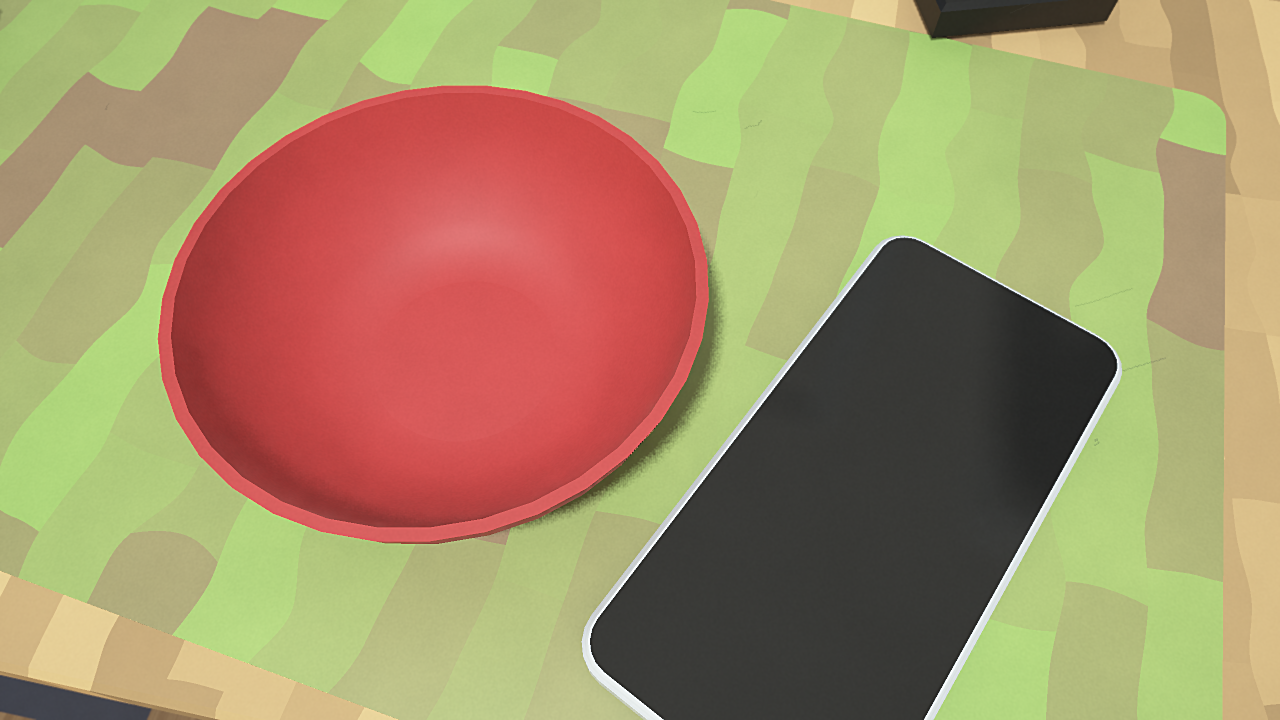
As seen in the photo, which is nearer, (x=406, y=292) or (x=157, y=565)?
(x=157, y=565)

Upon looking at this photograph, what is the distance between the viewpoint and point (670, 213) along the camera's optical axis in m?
0.229

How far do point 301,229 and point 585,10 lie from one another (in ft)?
0.469

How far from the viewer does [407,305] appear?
0.841ft

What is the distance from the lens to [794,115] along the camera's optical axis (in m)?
0.299

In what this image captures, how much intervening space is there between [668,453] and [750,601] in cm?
4.7

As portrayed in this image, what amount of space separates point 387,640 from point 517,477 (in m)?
0.050

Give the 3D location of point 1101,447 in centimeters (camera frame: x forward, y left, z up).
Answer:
(23.9, -12.6, -2.4)

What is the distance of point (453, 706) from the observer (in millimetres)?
206

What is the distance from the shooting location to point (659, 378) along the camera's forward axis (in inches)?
8.58

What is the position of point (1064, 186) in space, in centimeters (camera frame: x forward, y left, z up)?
(28.4, -13.7, 5.6)

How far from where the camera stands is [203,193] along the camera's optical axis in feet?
0.926

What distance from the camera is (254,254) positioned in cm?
23.6

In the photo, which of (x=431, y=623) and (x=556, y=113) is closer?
(x=431, y=623)

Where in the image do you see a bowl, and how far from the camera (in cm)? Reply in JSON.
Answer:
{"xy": [433, 314], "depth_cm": 25.5}

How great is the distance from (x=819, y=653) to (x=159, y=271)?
22.0cm

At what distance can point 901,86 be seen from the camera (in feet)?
1.003
